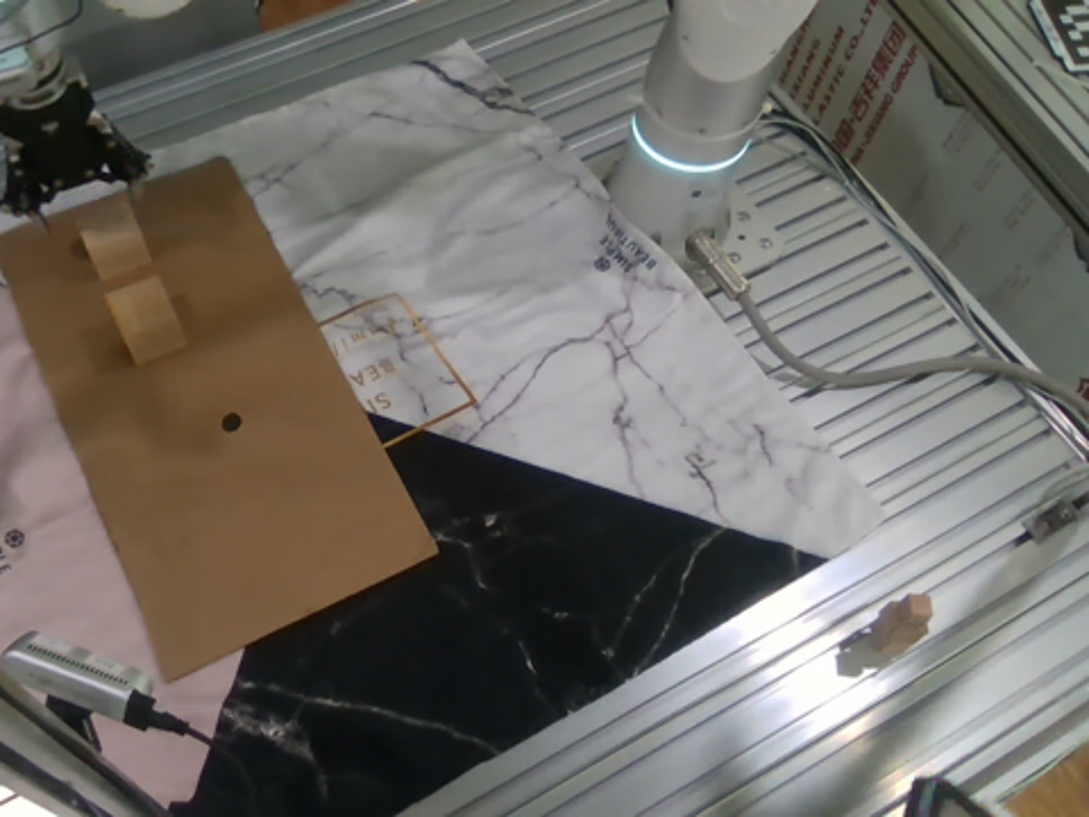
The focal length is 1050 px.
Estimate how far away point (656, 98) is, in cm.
103.8
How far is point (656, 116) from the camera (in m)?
1.051
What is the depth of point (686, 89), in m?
0.998
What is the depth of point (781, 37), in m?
0.922
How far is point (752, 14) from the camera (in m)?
0.902
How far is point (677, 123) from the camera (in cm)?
103.6
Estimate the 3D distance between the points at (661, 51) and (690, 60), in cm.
4.8
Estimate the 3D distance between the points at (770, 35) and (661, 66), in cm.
11.9
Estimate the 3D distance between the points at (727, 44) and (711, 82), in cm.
4.9
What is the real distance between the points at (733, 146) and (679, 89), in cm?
9.9
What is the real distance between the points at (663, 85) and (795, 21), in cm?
14.5
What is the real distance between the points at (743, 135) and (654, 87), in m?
0.104
